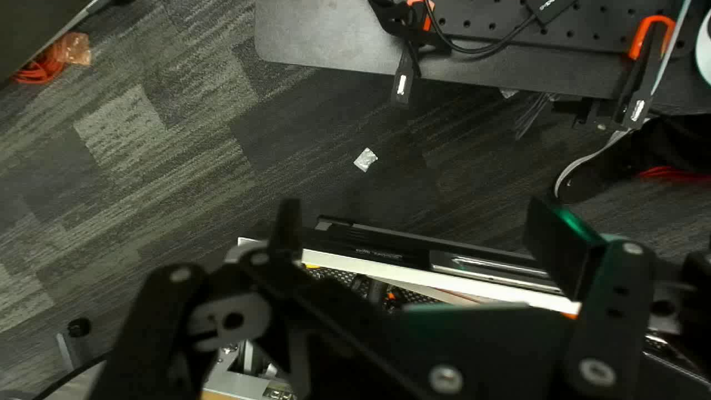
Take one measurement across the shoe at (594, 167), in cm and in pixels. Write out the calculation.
True size ≈ 10.6 cm
Endpoints: (586, 156), (608, 186)
Size in pixels = √((608 - 586)² + (186 - 156)²) = 37 px
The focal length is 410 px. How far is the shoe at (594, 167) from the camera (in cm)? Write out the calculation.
Depth = focal length × true size / size in pixels = 410 × 10.6 / 37 = 117.5 cm
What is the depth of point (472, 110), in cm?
119.6
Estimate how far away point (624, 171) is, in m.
1.137
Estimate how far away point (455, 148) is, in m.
1.225
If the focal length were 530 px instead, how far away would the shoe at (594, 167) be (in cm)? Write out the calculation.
Depth = focal length × true size / size in pixels = 530 × 10.6 / 37 = 151.8 cm
